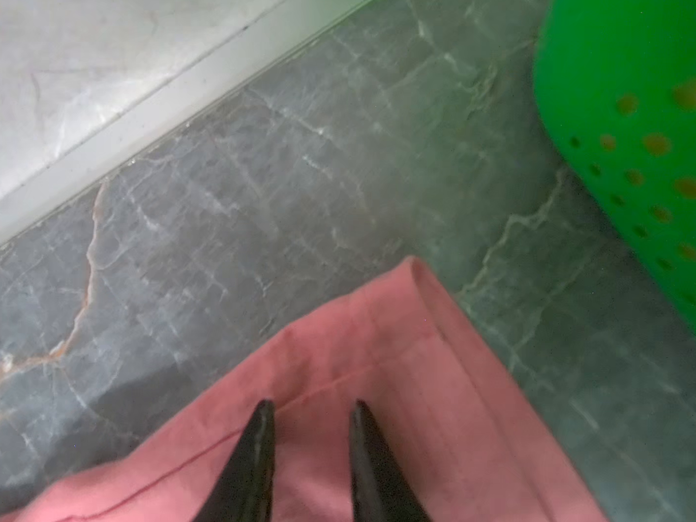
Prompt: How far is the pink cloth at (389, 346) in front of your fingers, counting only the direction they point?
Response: About 0.9 centimeters

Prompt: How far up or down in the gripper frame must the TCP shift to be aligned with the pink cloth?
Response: 1.5 centimeters up

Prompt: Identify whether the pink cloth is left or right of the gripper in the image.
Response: Right

